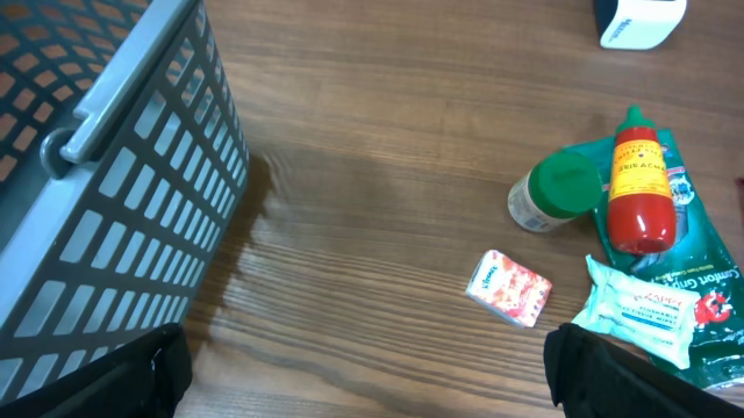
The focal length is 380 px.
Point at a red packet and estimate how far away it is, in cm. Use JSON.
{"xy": [507, 288], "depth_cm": 39.5}
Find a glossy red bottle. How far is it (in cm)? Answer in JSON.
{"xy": [642, 216], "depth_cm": 38.7}
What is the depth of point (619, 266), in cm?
42.5
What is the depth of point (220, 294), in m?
0.41
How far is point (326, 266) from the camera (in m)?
0.42
